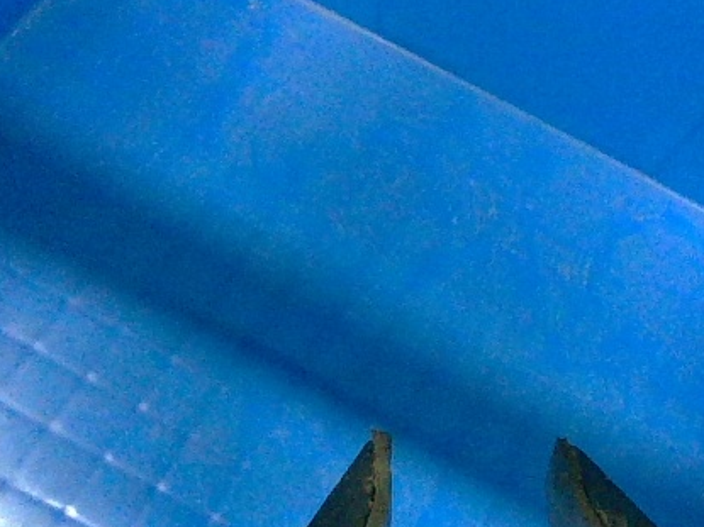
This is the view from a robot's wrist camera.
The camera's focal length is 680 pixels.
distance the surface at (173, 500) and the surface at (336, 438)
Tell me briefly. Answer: About 2.3 inches.
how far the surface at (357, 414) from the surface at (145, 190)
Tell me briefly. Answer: Close to 4.8 inches.
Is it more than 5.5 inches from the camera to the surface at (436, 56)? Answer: yes
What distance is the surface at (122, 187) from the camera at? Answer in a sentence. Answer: It's 11.0 inches away.
